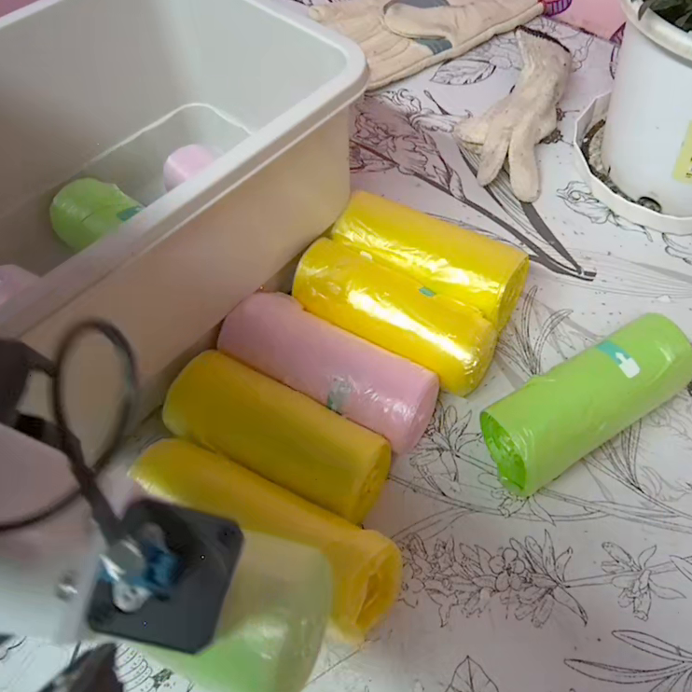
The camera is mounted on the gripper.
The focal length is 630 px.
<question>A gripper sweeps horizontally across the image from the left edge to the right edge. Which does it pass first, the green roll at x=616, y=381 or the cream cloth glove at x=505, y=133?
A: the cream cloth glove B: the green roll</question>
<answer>A: the cream cloth glove</answer>
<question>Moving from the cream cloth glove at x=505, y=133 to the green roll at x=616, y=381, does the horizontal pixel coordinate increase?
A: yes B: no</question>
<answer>A: yes</answer>
